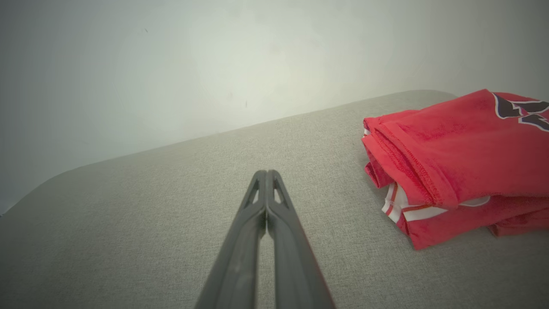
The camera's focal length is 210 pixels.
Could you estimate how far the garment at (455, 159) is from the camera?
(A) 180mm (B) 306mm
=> A
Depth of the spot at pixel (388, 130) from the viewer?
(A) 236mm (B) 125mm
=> A
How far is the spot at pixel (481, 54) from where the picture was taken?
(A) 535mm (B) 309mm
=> A
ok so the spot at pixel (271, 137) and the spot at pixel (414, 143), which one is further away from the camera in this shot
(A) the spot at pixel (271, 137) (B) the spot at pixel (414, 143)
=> A
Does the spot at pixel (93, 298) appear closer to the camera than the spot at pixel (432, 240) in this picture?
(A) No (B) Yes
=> A
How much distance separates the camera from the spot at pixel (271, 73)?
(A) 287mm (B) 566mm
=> B
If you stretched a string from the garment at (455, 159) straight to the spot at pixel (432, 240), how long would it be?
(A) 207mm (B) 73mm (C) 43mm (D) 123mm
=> B
